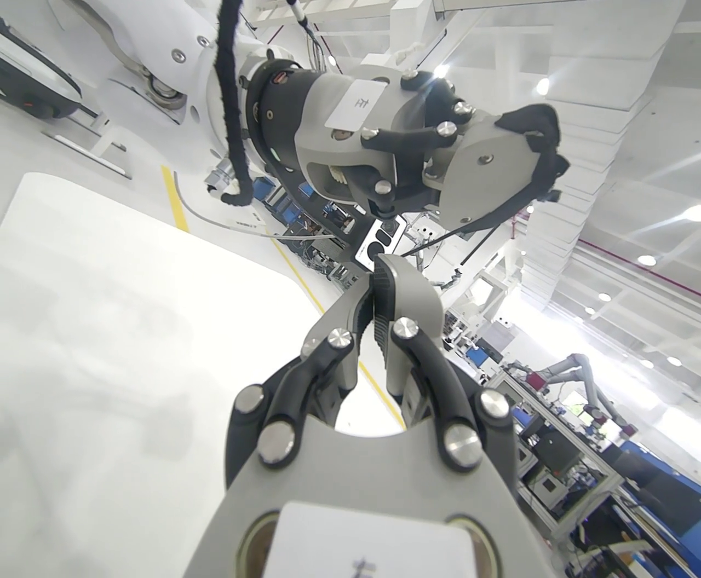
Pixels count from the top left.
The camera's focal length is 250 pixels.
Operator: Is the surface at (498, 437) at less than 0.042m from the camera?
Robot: no
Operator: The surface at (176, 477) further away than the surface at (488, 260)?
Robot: no
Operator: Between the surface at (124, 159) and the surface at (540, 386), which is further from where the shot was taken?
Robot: The surface at (540, 386).
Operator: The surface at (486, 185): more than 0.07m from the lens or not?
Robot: yes
